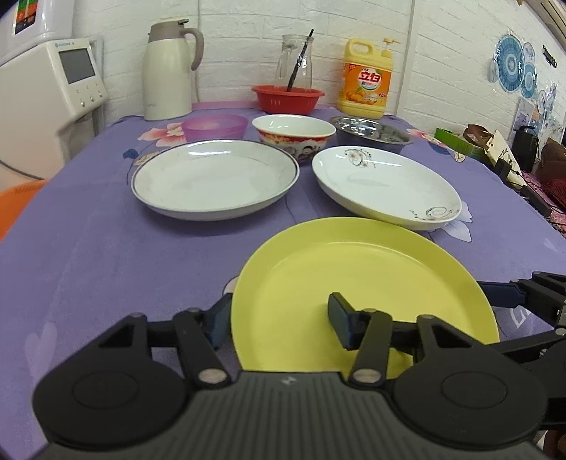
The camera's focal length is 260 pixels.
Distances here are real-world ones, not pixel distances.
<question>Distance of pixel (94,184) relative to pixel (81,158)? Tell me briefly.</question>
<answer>approx 6.0 inches</answer>
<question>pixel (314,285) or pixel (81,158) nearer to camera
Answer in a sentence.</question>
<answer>That would be pixel (314,285).</answer>
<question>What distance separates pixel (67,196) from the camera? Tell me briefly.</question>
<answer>Approximately 9.6 inches.</answer>
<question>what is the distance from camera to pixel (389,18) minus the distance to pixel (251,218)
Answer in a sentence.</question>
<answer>Pixel (389,18) sits 13.8 inches further back.</answer>
